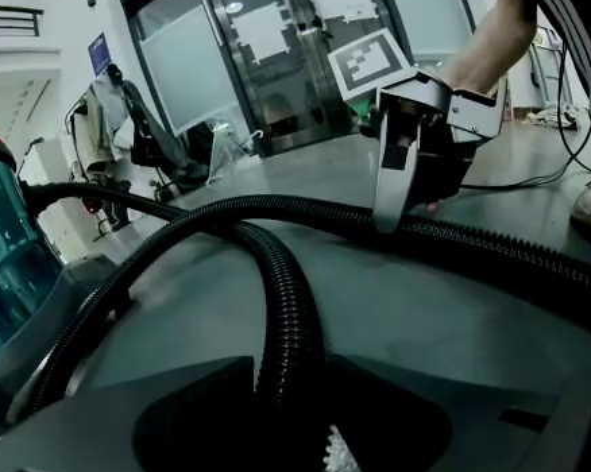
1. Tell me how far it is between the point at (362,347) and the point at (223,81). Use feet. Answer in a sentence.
From the point at (362,347) to the point at (223,81) it is 8.3 feet.
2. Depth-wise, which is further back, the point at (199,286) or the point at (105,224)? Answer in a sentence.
Measured from the camera, the farther of the point at (199,286) and the point at (105,224) is the point at (105,224).
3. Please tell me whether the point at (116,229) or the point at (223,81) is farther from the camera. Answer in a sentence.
Checking the point at (116,229) against the point at (223,81), the farther from the camera turns out to be the point at (223,81).
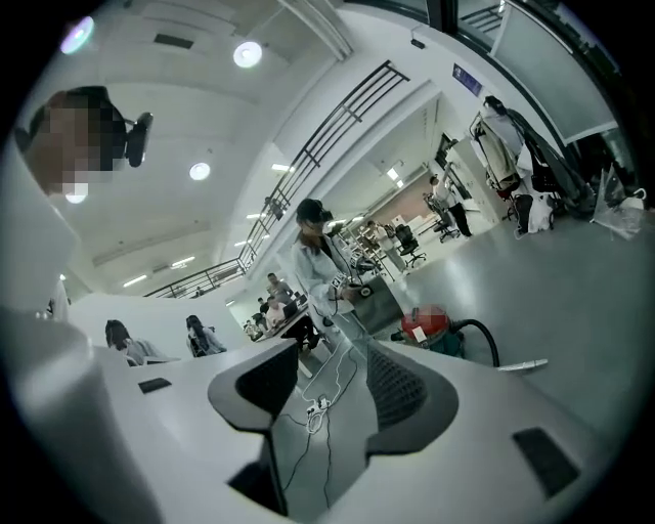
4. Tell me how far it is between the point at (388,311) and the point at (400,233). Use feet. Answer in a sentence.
From the point at (388,311) to the point at (400,233) it is 12.3 feet.
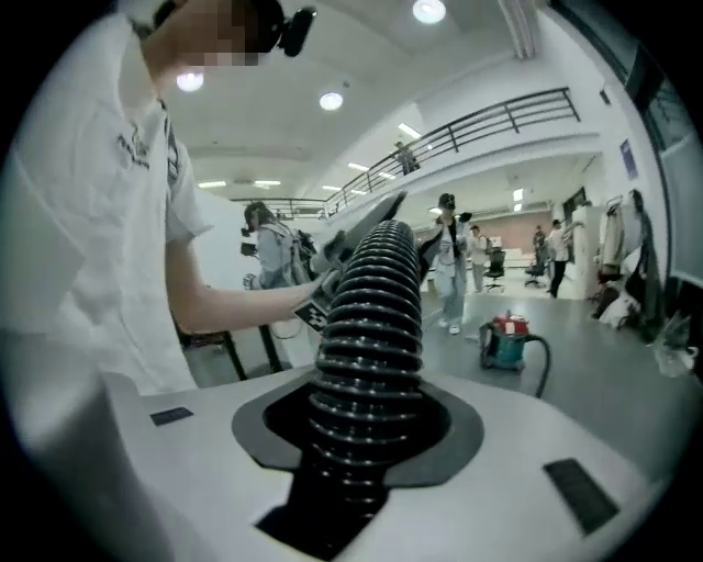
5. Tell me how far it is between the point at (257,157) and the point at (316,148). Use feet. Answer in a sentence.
From the point at (257,157) to the point at (316,148) it is 7.3 feet.
